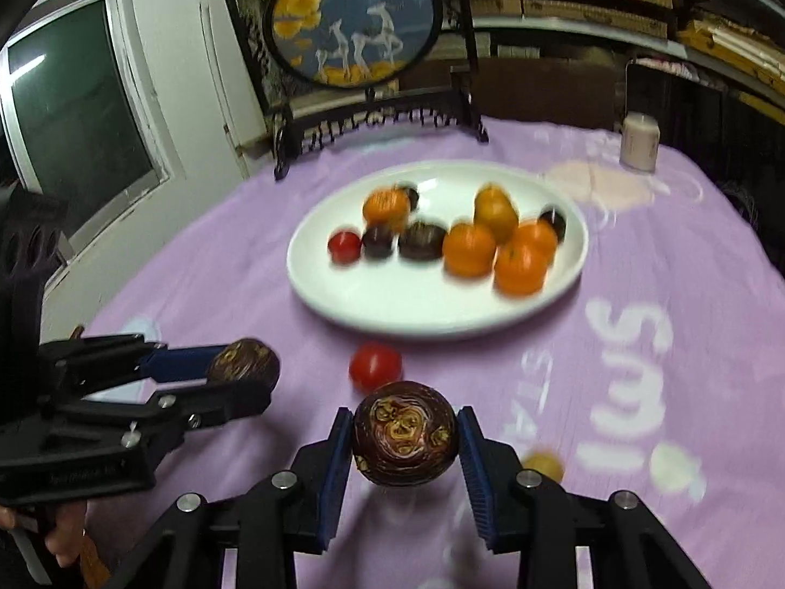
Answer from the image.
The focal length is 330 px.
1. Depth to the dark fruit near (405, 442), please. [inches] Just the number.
4.2
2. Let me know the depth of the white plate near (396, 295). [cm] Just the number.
24.9
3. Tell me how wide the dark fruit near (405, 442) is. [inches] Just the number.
1.4
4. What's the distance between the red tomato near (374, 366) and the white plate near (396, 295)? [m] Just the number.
0.079
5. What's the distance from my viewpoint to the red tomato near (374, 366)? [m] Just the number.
0.186
